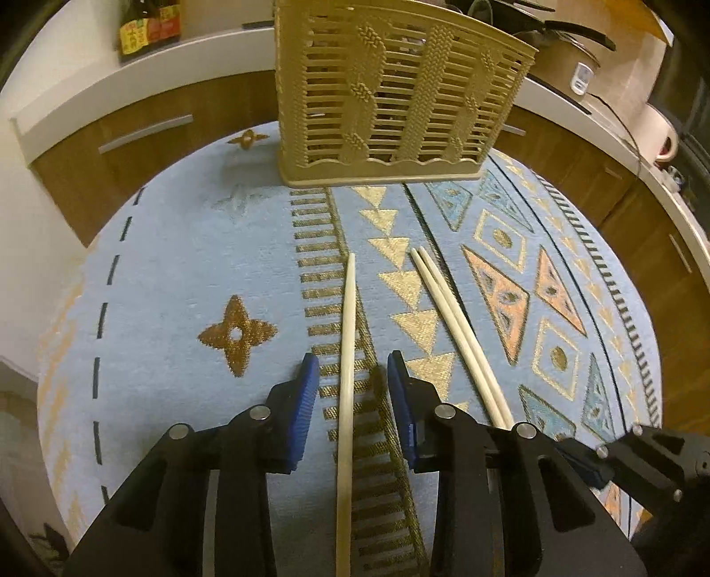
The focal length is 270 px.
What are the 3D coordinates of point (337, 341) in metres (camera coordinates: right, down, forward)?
(-0.009, 0.024, 0.139)

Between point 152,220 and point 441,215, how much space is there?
0.747ft

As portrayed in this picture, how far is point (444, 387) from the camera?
131 mm

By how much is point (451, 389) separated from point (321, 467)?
76 mm

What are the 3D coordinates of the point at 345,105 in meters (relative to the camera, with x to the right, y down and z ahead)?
(-0.006, -0.119, 0.142)

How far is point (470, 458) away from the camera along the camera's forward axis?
0.059 metres

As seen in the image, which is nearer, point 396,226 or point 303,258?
point 303,258

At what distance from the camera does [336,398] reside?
12.4 cm

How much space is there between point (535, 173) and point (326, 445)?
359 millimetres

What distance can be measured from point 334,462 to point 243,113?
1.111 feet

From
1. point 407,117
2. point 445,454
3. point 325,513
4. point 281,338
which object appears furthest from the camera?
point 407,117

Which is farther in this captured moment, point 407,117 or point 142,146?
point 142,146

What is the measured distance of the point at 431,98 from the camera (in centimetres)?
14.4

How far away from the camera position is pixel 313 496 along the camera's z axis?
0.324 ft

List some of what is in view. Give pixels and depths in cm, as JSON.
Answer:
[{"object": "single chopstick", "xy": [349, 337], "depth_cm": 13.7}, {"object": "tabletop", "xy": [178, 266], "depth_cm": 15.0}]

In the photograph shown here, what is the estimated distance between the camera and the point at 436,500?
0.331 ft

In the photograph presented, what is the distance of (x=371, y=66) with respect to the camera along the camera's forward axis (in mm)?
119

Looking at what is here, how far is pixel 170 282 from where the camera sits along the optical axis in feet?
0.470
